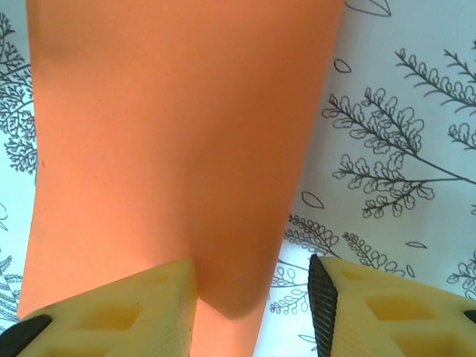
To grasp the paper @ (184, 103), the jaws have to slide left.
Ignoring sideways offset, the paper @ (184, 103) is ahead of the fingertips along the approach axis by 27 mm.
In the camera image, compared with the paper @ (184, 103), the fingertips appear lower.
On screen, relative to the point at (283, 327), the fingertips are higher.
